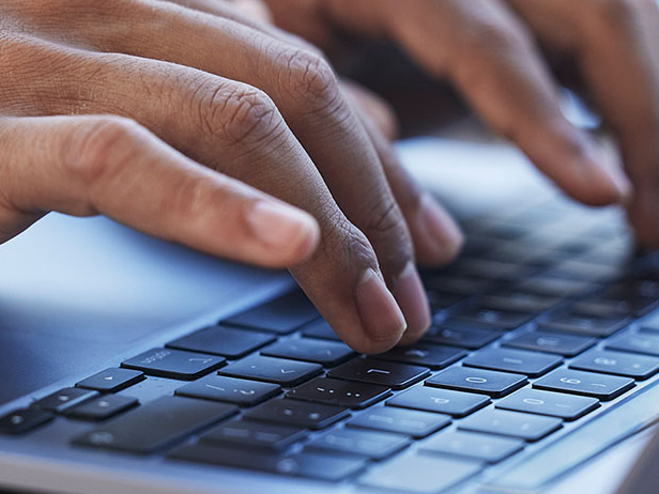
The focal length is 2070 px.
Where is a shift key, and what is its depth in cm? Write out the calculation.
Location: (155, 426)
Edges: (76, 445), (230, 406)
Size in the image = √((230 - 76)² + (445 - 406)²) = 159 px
Physical size ≈ 2.8 cm
Distance = focal length · physical size / size in the image = 2070 · 2.8 / 159 = 36.5 cm
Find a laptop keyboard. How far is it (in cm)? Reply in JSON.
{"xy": [435, 397], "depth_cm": 38.4}
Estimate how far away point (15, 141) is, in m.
0.39
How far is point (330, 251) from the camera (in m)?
0.40
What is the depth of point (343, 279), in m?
0.40
